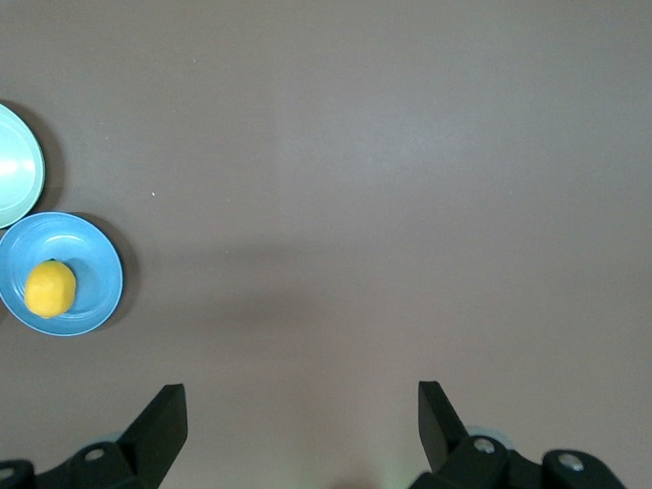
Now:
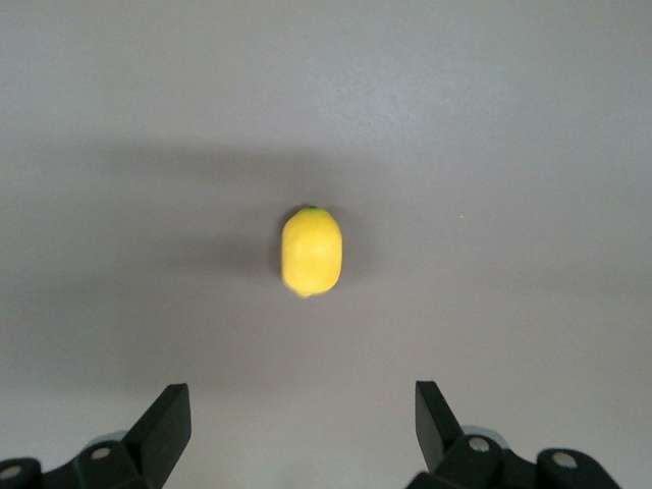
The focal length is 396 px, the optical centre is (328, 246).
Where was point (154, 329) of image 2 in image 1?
[312, 299]
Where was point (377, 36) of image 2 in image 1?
[442, 88]
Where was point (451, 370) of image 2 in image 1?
[523, 306]
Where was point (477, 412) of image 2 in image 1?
[548, 338]
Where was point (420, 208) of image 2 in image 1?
[483, 191]
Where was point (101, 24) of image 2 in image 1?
[278, 105]
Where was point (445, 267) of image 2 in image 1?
[507, 229]
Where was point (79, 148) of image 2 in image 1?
[264, 180]
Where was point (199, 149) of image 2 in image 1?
[338, 171]
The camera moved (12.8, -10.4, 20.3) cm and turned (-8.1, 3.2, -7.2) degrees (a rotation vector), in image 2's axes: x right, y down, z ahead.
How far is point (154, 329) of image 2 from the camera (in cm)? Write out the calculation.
Same point in image 1: (312, 299)
Lens distortion: small
With the camera's turn undone = (312, 299) rotated by (8.1, -3.2, 7.2) degrees = (287, 239)
Parallax in x = 287 - 154 = 133 px
Pixels from centre = 287 - 328 = -41 px
Depth = (focal length * move right - pixels from centre * move ahead) / parallax = (396 * 12.8 - (-41) * 20.3) / 133 = (5068.8 - (-832.3)) / 133 = 5901.1 / 133 = 44.4 cm
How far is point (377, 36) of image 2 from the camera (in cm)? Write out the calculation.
Same point in image 1: (442, 88)
Lens distortion: small
With the camera's turn undone = (442, 88) rotated by (8.1, -3.2, 7.2) degrees = (449, 38)
Parallax in x = 449 - 377 = 72 px
Pixels from centre = 449 - 328 = 121 px
Depth = (focal length * move right - pixels from centre * move ahead) / parallax = (396 * 12.8 - 121 * 20.3) / 72 = (5068.8 - 2456.3) / 72 = 2612.5 / 72 = 36.3 cm
